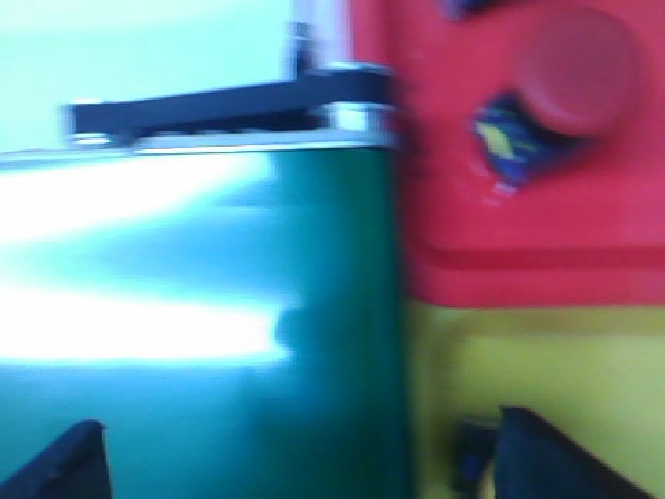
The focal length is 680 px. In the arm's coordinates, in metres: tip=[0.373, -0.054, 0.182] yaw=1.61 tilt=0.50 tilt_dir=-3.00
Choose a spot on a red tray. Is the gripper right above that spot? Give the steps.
Red tray: at (633, 230)
Going straight down, the gripper lands at: (329, 428)
Offset right in the picture ≈ 0.123 m
Offset up in the picture ≈ 0.072 m
Picture right, in the arm's axes = (cos(yaw), sin(yaw)) = (cos(1.61), sin(1.61)) = (-0.039, 0.999)
Picture up, in the arm's axes = (-sin(yaw), cos(yaw)) = (-0.999, -0.039)
Move = offset right * picture right + offset up * picture up = 0.123 * (-0.039, 0.999) + 0.072 * (-0.999, -0.039) = (-0.077, 0.120) m
New position = tip + move = (0.373, -0.054) + (-0.077, 0.120) = (0.296, 0.066) m
Distance to move = sqrt((-0.077)^2 + 0.120^2) = 0.143 m
Lined up (within 0.02 m)? 0.143 >= 0.02, so no
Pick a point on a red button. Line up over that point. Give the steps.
Red button: at (557, 89)
Going straight down, the gripper lands at: (329, 428)
Offset right in the picture ≈ 0.071 m
Offset up in the picture ≈ 0.099 m
Picture right, in the arm's axes = (cos(yaw), sin(yaw)) = (cos(1.61), sin(1.61)) = (-0.039, 0.999)
Picture up, in the arm's axes = (-sin(yaw), cos(yaw)) = (-0.999, -0.039)
Move = offset right * picture right + offset up * picture up = 0.071 * (-0.039, 0.999) + 0.099 * (-0.999, -0.039) = (-0.102, 0.067) m
New position = tip + move = (0.373, -0.054) + (-0.102, 0.067) = (0.271, 0.013) m
Distance to move = sqrt((-0.102)^2 + 0.067^2) = 0.122 m
Already lined up (within 0.02 m)? 0.122 >= 0.02, so no
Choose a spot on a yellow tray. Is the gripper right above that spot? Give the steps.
Yellow tray: at (606, 366)
Going straight down, the gripper lands at: (329, 428)
Offset right in the picture ≈ 0.109 m
Offset up in the picture ≈ 0.018 m
Picture right, in the arm's axes = (cos(yaw), sin(yaw)) = (cos(1.61), sin(1.61)) = (-0.039, 0.999)
Picture up, in the arm's axes = (-sin(yaw), cos(yaw)) = (-0.999, -0.039)
Move = offset right * picture right + offset up * picture up = 0.109 * (-0.039, 0.999) + 0.018 * (-0.999, -0.039) = (-0.022, 0.108) m
New position = tip + move = (0.373, -0.054) + (-0.022, 0.108) = (0.351, 0.054) m
Distance to move = sqrt((-0.022)^2 + 0.108^2) = 0.110 m
Lined up (within 0.02 m)? 0.110 >= 0.02, so no
